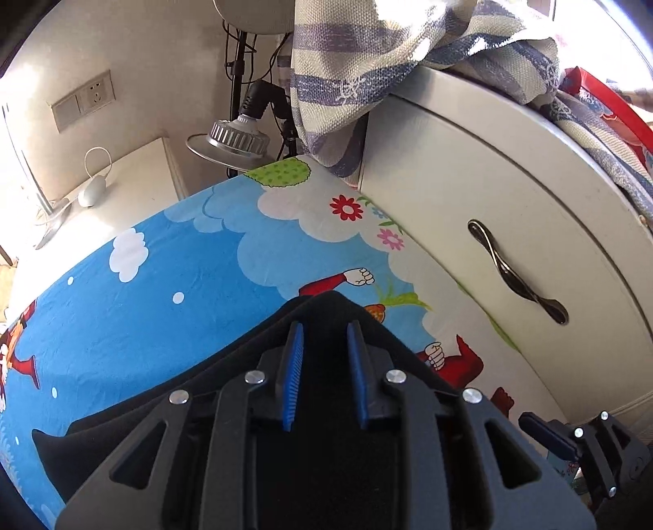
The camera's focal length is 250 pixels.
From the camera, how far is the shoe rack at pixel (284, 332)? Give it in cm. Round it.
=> not in this picture
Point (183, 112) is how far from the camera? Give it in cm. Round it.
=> 48cm
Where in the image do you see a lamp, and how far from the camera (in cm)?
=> (232, 138), 35cm
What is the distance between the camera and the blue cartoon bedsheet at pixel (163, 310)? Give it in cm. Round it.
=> 20cm
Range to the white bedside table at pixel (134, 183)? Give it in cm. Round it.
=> 36cm
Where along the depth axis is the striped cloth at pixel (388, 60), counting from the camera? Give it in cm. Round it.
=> 14cm
